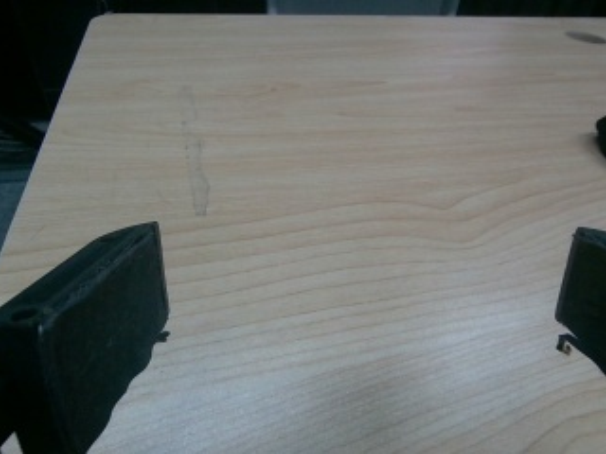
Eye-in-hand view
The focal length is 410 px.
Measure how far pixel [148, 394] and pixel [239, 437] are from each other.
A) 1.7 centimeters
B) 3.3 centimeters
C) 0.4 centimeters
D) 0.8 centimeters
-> B)
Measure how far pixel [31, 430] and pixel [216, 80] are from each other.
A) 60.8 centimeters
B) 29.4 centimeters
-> B)
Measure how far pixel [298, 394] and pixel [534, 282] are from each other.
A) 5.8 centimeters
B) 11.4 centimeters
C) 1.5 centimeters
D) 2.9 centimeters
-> B)
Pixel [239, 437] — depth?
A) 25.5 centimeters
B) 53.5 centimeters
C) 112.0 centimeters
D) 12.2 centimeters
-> D)
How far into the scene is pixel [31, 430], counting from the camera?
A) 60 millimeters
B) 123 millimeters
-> A)
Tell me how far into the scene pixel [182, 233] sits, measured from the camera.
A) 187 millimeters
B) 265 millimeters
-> A)
